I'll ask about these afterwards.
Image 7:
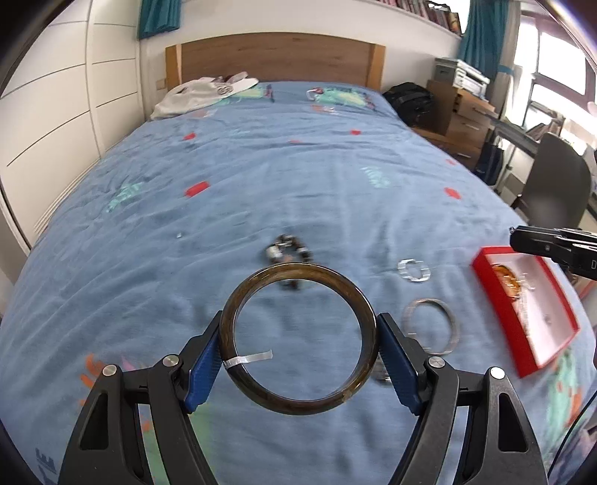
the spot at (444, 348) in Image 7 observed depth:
20 centimetres.
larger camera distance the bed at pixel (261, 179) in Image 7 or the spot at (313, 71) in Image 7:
The spot at (313, 71) in Image 7.
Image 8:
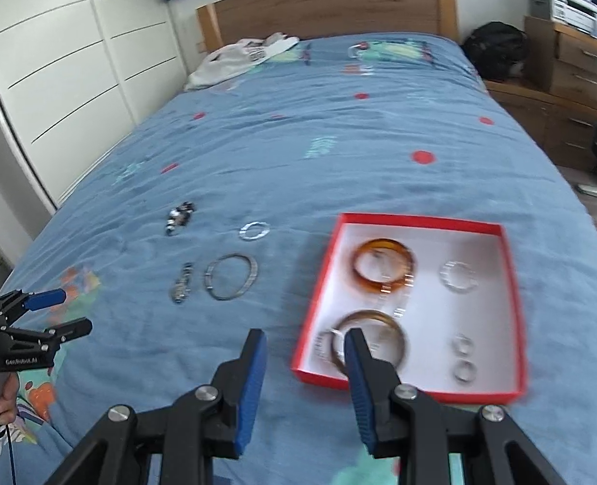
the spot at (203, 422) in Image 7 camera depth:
14 centimetres.
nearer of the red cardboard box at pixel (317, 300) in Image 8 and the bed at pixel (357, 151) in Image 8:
The red cardboard box.
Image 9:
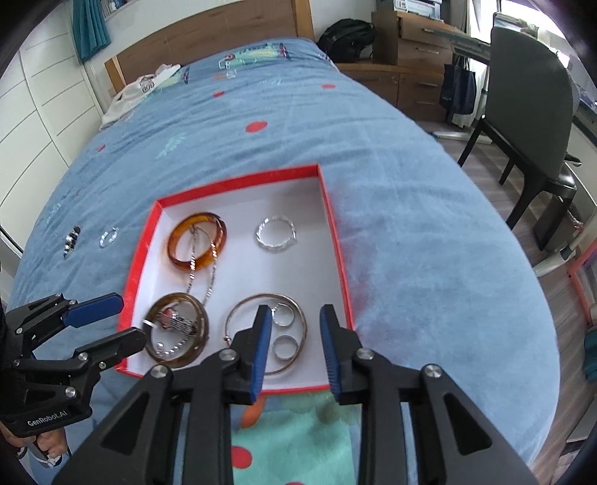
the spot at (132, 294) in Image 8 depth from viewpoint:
39 centimetres.
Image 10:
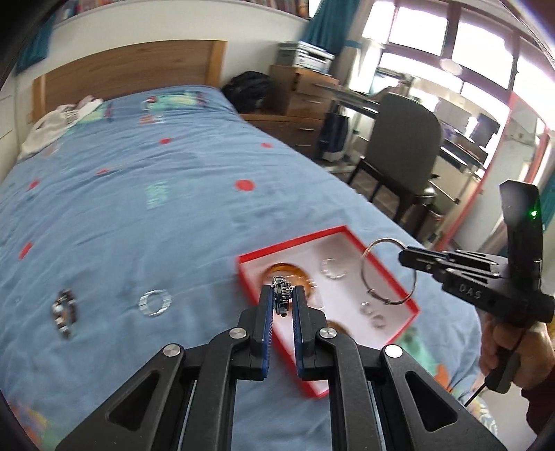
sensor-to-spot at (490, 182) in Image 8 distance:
41 centimetres.
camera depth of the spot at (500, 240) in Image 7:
34 centimetres.
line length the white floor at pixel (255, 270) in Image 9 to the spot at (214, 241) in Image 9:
6 centimetres.
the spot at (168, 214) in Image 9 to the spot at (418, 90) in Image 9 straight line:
170 centimetres.
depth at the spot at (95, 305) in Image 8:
39 centimetres.
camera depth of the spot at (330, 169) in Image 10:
187 centimetres.
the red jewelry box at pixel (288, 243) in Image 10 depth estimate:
32 centimetres.
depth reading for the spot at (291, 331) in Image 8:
30 centimetres.
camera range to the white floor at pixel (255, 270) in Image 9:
21 centimetres.
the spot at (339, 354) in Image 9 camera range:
8 centimetres.
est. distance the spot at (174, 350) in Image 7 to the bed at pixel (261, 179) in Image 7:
32 centimetres.
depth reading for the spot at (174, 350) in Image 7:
18 centimetres.
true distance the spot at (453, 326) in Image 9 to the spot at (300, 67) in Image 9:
100 centimetres.
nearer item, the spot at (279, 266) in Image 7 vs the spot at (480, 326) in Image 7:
The spot at (279, 266) in Image 7.
